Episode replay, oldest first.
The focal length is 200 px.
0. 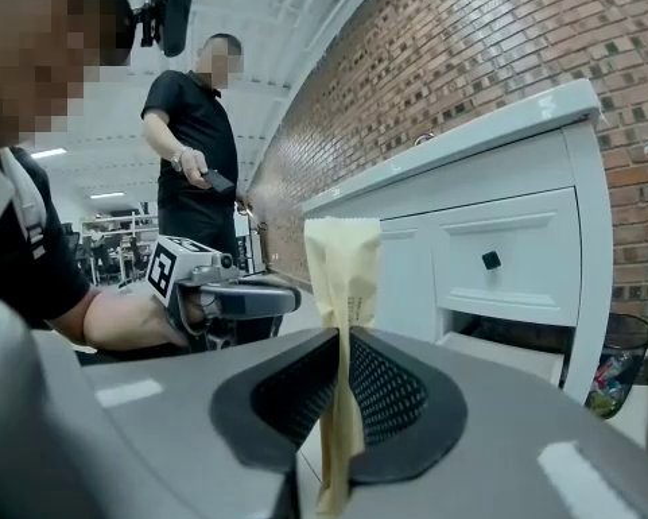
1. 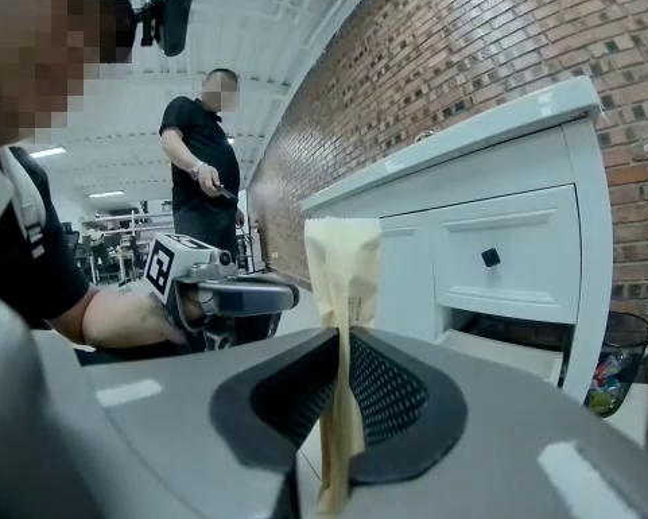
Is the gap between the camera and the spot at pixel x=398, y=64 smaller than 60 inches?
yes
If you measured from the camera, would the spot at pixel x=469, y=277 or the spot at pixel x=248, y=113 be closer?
the spot at pixel x=469, y=277
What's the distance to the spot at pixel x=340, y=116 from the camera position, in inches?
roughly 52.0 inches
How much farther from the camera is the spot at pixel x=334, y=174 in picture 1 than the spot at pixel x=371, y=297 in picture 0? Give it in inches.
56.7 inches
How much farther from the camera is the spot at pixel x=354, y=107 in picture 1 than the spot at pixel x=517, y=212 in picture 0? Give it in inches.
35.7 inches
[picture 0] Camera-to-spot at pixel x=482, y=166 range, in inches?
roughly 10.9 inches
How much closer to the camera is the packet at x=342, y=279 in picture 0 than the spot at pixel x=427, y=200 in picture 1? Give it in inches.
11.5 inches
